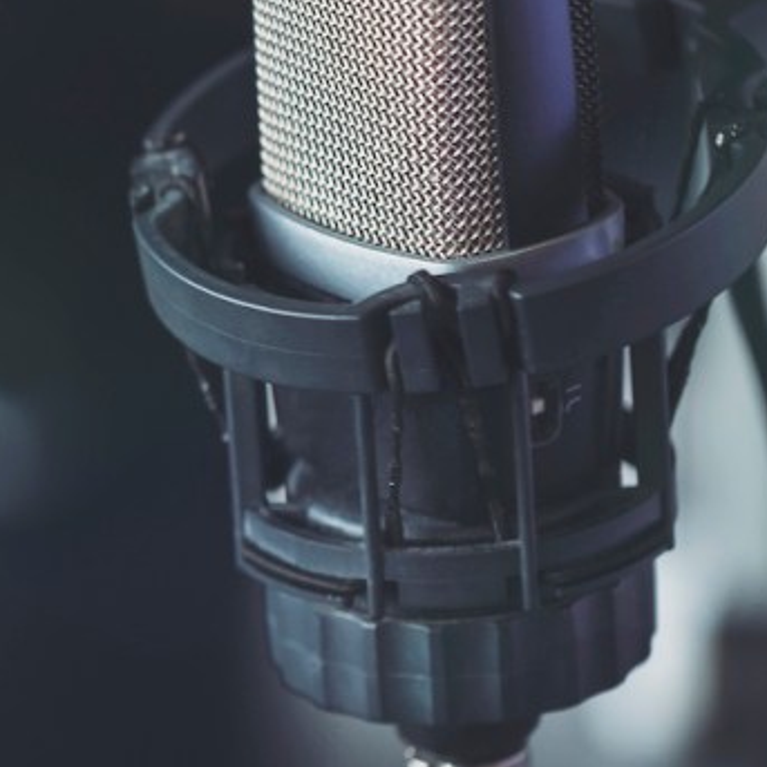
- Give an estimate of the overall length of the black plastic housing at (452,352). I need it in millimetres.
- I'd put the black plastic housing at (452,352) at 111 mm.
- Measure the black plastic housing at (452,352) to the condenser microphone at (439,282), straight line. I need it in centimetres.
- Estimated: 1.0 cm.
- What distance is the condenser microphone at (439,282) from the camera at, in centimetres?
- Approximately 53.0 cm.
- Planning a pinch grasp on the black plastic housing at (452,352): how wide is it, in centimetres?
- That'd be about 7.9 cm.
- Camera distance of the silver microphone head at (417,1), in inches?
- I'd say 20.9 in.
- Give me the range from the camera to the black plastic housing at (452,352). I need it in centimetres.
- Close to 53.0 cm.
